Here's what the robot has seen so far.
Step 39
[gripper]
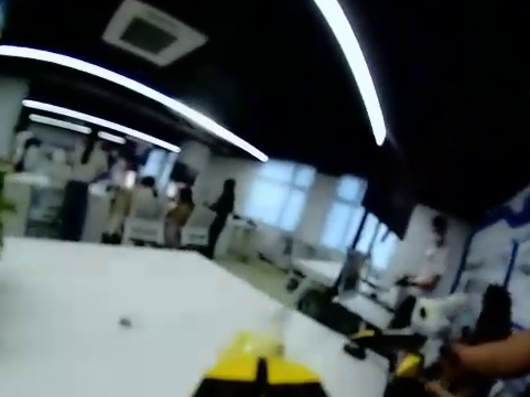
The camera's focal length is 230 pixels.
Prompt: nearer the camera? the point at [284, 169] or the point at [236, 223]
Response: The point at [236, 223].

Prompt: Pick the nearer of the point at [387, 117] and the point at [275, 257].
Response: The point at [387, 117].

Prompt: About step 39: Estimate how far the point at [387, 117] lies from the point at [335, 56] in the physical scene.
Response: 1.03 meters.

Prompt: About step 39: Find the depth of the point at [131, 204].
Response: 2.38 meters.

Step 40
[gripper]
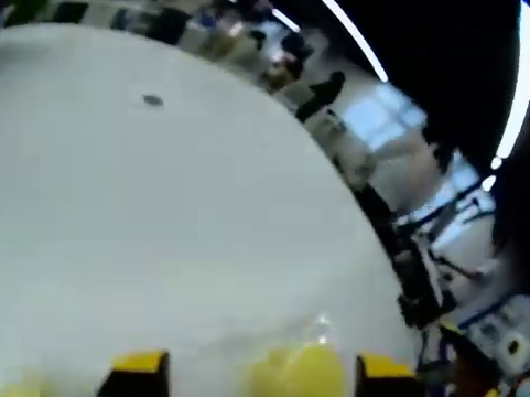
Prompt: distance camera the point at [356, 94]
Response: 4.50 meters.

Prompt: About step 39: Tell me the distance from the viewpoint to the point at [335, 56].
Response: 2.19 meters.

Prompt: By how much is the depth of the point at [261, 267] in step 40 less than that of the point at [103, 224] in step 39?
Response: 2.33 meters.

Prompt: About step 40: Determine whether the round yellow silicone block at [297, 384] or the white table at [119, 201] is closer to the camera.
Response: The round yellow silicone block.

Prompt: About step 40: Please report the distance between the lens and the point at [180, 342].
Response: 0.12 meters.

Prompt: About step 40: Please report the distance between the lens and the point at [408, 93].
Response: 3.79 meters.

